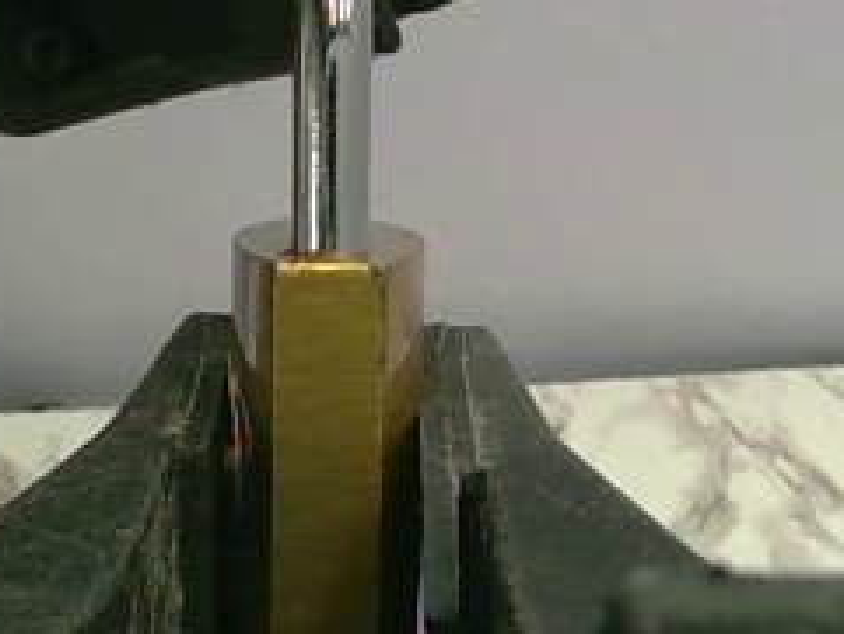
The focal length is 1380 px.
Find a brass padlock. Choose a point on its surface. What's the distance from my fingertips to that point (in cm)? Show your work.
Where the fingertips would meet: at (339, 341), depth ≈ 14.9 cm
Brass padlock: at (330, 285), depth ≈ 10.9 cm
Ahead = object depth - fingertip depth = 10.9 - 14.9 = -4.0 cm
Right of the fingertips ≈ 0.1 cm
Down from the fingertips ≈ -0.9 cm
Distance = √(ahead² + right² + down²) = √((-4.0)² + 0.1² + (-0.9)²) = 4.1 cm
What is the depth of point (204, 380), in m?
0.12
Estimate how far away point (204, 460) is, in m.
0.10
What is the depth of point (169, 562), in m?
0.08
